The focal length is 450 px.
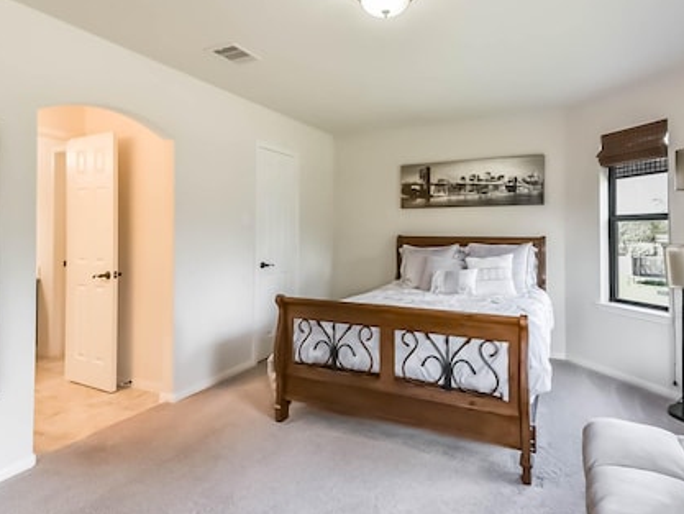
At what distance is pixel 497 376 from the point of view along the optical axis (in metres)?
2.40

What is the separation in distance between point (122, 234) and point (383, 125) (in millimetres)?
2890

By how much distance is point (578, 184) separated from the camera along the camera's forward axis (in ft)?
13.5

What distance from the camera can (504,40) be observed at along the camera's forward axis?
2.67 metres

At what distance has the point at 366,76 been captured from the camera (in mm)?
3372

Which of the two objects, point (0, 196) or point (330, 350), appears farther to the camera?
point (330, 350)

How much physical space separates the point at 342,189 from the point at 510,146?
2070mm

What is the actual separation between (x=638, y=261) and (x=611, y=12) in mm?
2286

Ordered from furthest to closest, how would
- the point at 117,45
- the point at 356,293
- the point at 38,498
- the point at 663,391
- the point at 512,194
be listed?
the point at 356,293 > the point at 512,194 > the point at 663,391 > the point at 117,45 > the point at 38,498

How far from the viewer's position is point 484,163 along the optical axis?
459cm

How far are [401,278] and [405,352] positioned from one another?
2208mm

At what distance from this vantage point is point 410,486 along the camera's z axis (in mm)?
2314

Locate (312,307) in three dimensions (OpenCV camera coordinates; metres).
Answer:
(-0.18, 0.32, 2.94)

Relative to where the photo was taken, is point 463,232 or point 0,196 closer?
point 0,196

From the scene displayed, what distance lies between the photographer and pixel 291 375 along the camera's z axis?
9.95 ft

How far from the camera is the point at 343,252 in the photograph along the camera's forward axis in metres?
5.57

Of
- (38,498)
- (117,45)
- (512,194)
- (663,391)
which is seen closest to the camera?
(38,498)

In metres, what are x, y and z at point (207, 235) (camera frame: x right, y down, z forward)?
(-1.10, -0.19, 3.73)

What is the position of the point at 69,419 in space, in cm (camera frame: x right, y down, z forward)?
(-183, 108, 318)

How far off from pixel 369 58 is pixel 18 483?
10.4 ft

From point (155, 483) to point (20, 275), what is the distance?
1313mm

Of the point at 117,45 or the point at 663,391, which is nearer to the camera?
the point at 117,45

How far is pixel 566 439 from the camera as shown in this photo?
2.76 m
